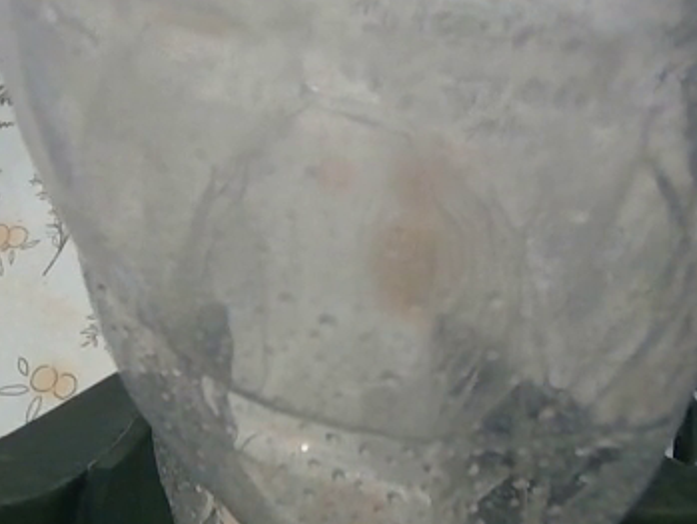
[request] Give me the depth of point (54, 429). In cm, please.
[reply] 9 centimeters
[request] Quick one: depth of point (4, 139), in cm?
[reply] 31 centimeters
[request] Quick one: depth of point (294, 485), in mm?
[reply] 54 millimeters
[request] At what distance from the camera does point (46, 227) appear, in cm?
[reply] 30 centimeters
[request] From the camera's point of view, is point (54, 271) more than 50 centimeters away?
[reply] no
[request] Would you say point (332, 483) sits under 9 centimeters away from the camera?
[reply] yes
